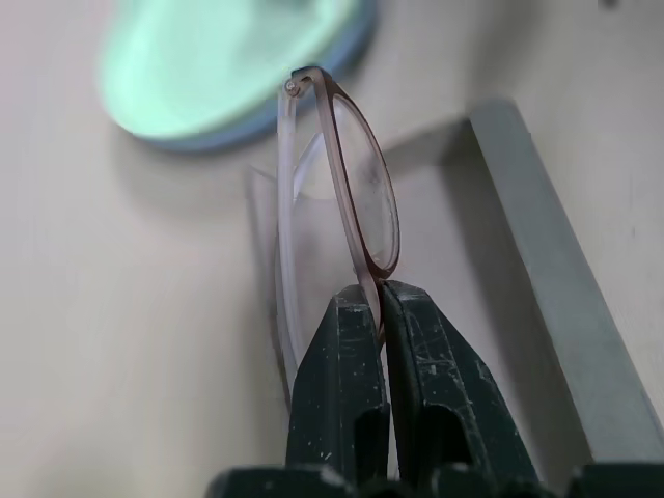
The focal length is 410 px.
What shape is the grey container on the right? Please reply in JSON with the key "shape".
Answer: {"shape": "rectangular"}
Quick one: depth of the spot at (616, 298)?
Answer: around 13.6 cm
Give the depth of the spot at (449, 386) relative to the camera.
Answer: around 6.5 cm
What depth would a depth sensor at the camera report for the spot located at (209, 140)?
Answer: around 21.9 cm
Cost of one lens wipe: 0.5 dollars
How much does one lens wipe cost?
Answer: 0.5 dollars
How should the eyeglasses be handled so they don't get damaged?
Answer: Hold them gently by the frame and avoid squeezing or scratching the lenses.
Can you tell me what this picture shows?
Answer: A dark two-fingered gripper holds a pair of eyeglasses above a grey open container, with a blurry mint-green and blue round object nearby on a pale surface.
